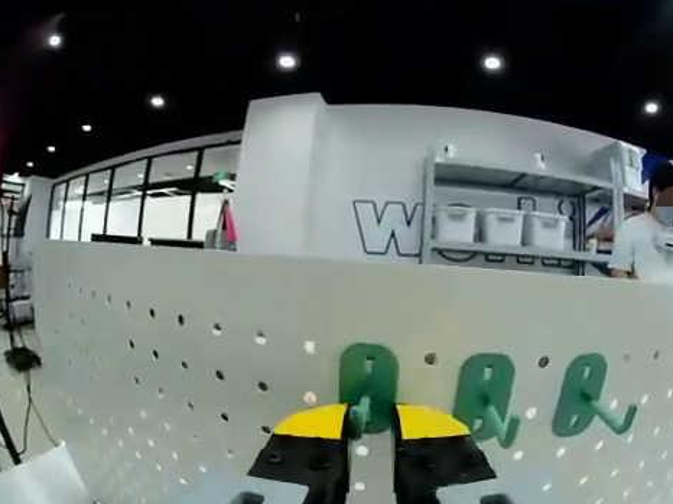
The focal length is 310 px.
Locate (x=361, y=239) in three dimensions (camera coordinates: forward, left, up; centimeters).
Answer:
(257.1, -21.2, 11.0)

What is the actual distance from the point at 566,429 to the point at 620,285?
7.5 centimetres

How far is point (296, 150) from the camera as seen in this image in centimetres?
247.5

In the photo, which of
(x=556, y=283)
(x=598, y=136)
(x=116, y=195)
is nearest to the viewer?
(x=556, y=283)

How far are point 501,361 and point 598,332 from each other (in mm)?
51

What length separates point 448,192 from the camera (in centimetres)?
240.7

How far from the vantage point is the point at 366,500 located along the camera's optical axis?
121 millimetres

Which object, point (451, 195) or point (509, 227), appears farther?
point (451, 195)

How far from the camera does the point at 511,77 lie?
7.018 feet

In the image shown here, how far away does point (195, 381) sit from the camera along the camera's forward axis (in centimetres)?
14.7

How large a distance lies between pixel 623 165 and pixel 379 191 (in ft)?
7.06

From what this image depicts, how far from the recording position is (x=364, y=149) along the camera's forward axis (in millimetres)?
2611

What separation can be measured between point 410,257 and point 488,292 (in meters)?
2.42

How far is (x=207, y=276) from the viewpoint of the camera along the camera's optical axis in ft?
0.47

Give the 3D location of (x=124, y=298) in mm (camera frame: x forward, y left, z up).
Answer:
(163, 139, -28)

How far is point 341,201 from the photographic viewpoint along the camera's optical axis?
2629 millimetres

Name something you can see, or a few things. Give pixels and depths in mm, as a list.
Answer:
- white pegboard (194, 340): 146 mm

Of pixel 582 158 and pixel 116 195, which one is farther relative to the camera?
pixel 116 195
